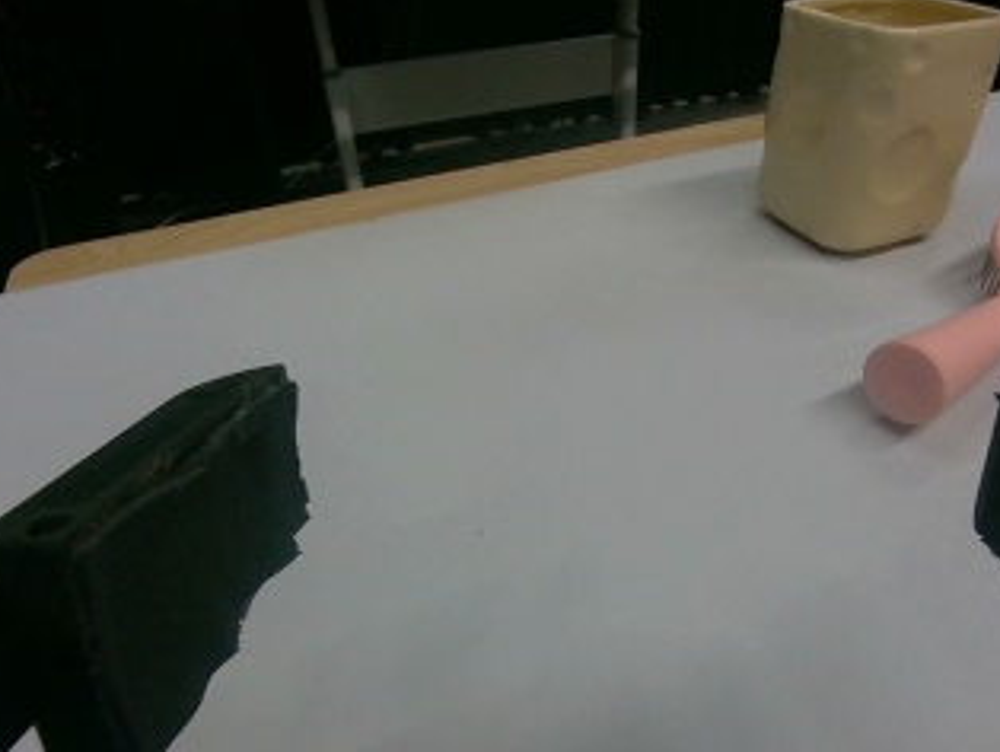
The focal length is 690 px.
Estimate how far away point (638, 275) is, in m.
0.35
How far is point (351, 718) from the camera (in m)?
0.17
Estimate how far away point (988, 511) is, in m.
0.09
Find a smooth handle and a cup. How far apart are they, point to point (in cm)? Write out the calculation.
Smooth handle: at (921, 368), depth ≈ 23.6 cm
Cup: at (890, 52), depth ≈ 29.4 cm
Difference across the image ≈ 13.6 cm
Depth difference = 29.4 - 23.6 = 5.8 cm
Straight-line distance = √(difference across the image² + depth difference²) = √(13.6² + 5.8²) = 14.8 cm
